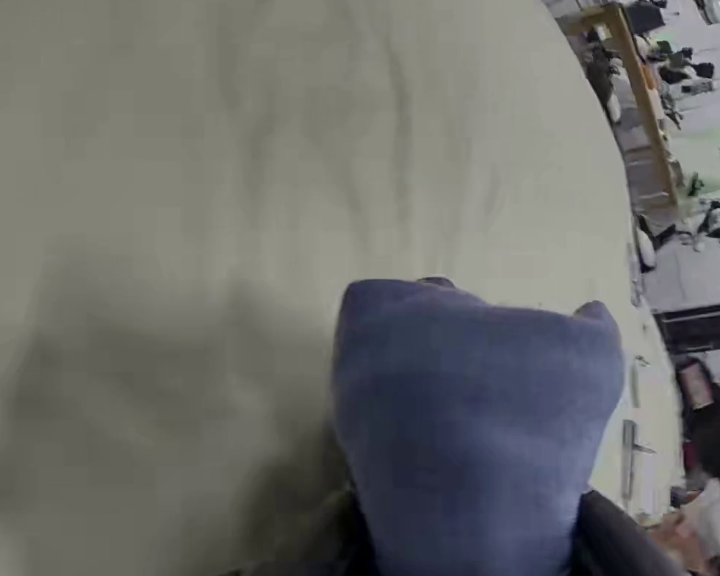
Need to know how much deeper pixel (x=354, y=79) is than pixel (x=145, y=346). Give it in cm. A rough figure will do. Number only.
Answer: 11
Camera distance of pixel (x=258, y=525) (cm)? A rough figure will do. Number only.
Answer: 19
Figure out whether pixel (x=170, y=386) or pixel (x=239, y=287) is nearer the camera.
Answer: pixel (x=170, y=386)
In terms of distance to the camera, which is greater: pixel (x=549, y=250) or pixel (x=184, y=396)?
Answer: pixel (x=549, y=250)
